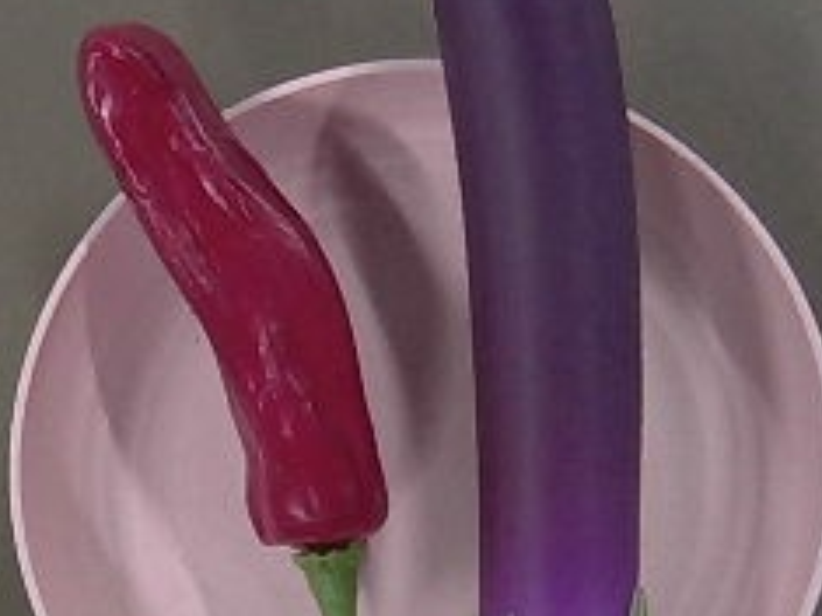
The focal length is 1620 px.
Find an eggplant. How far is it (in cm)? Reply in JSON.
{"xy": [522, 5], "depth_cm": 36.3}
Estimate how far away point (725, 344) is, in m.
0.405
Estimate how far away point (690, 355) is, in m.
0.410
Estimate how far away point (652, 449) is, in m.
0.411
